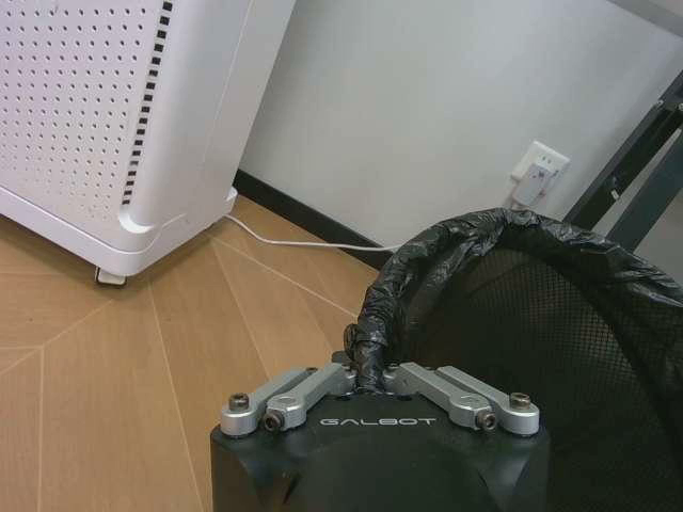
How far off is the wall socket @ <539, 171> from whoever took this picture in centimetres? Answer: It's about 85.6 cm away.
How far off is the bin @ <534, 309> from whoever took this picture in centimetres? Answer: It's about 26.6 cm away.
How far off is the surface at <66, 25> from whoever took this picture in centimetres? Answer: It's about 44.9 cm away.
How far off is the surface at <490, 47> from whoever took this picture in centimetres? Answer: It's about 81.4 cm away.
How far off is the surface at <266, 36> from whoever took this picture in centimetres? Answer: It's about 60.8 cm away.
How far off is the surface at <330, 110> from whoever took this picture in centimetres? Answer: It's about 93.7 cm away.
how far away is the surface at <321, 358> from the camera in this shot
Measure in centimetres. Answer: The depth is 71.0 cm.
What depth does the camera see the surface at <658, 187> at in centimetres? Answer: Roughly 60.0 cm.
